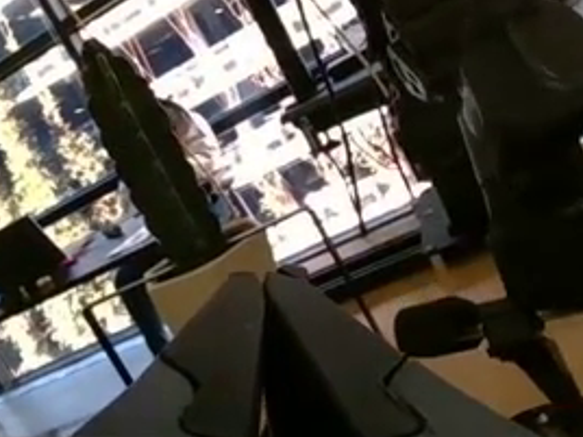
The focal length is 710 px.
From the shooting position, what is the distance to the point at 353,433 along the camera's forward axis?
0.210ft

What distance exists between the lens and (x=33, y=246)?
2287 mm

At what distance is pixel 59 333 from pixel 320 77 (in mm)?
2719

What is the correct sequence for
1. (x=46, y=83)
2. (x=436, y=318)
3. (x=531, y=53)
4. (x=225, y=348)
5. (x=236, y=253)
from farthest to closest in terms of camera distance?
1. (x=46, y=83)
2. (x=236, y=253)
3. (x=436, y=318)
4. (x=531, y=53)
5. (x=225, y=348)

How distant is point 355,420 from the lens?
0.210 ft

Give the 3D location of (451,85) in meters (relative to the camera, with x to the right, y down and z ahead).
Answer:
(0.091, -0.078, 0.420)

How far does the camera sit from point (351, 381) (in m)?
0.070

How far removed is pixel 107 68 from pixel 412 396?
0.599 meters

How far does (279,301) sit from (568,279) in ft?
1.050

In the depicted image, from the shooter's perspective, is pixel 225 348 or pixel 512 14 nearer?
pixel 225 348

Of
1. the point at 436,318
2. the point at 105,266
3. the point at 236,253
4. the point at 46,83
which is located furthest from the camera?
the point at 46,83

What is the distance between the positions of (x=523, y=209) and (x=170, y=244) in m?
0.388

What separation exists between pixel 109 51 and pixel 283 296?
1.914ft

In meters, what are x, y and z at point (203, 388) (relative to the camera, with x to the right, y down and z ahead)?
(-0.009, 0.016, 0.067)

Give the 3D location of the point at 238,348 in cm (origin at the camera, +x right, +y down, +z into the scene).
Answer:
(-0.6, 1.4, 7.6)

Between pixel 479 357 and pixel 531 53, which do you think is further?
pixel 479 357

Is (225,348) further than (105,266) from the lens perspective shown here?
No

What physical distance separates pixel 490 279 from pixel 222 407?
64.3 centimetres

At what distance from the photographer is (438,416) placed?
6.4 cm

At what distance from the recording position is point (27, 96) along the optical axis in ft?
10.826

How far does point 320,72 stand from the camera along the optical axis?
54.18 inches

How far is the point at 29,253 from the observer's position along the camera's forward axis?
2.293m

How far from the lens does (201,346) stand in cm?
7.6
